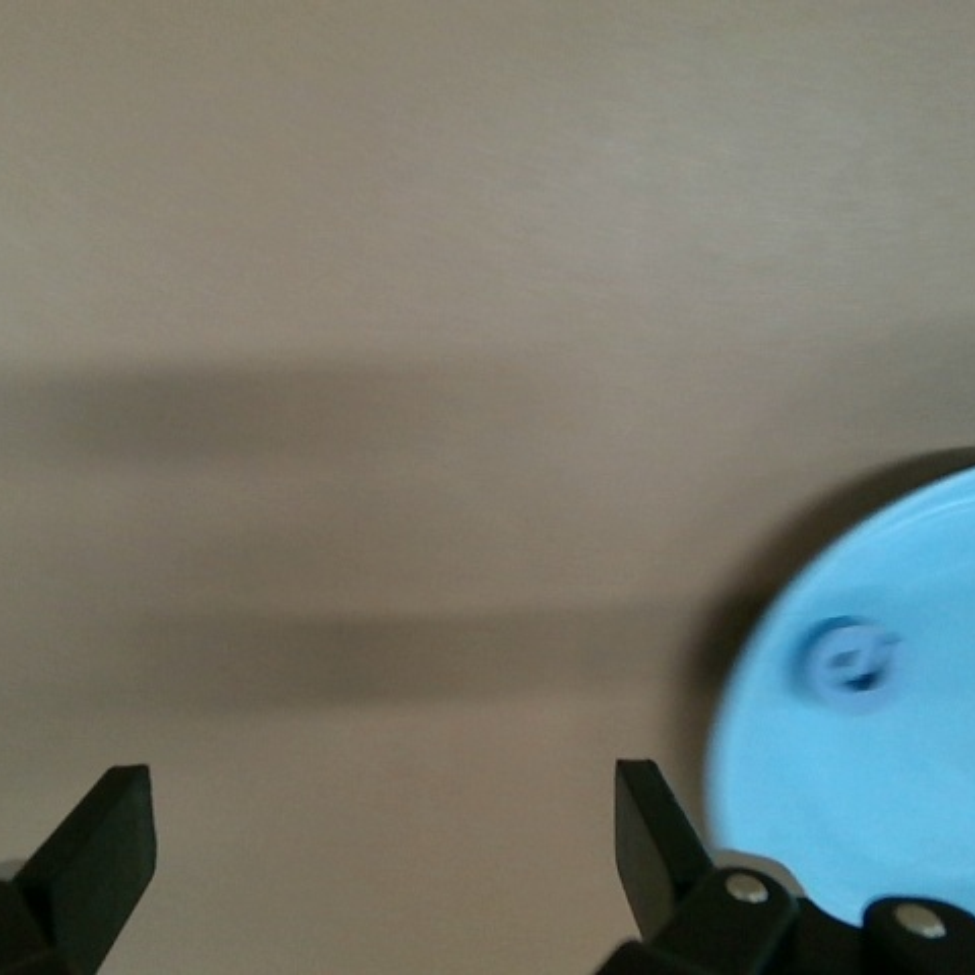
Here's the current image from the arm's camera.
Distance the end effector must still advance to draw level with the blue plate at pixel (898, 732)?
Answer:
around 9.4 centimetres
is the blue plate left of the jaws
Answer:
no
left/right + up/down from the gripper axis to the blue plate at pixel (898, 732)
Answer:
right by 16.8 centimetres / down by 3.3 centimetres
